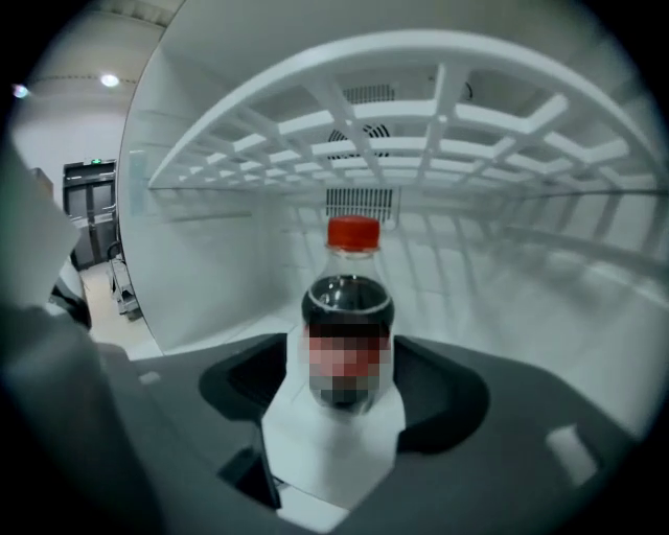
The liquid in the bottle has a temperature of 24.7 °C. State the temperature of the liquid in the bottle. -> The liquid in the bottle is at 24.7 °C.
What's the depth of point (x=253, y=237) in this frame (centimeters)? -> It's about 24.8 centimeters away.
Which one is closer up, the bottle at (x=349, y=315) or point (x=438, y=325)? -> the bottle at (x=349, y=315)
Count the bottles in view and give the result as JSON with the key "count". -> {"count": 1}
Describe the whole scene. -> A clear bottle of dark liquid with a red cap stands between the dark jaws of a gripper, inside a white compartment that looks like a refrigerator. A white slatted rack is above it, with vents on the back wall. On the left, past the edge of the compartment, part of a room with a dark door and ceiling lights can be seen.
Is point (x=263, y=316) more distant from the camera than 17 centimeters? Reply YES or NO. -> YES
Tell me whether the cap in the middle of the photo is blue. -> No, the cap is red.
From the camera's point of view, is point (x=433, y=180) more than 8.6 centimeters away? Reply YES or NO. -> YES
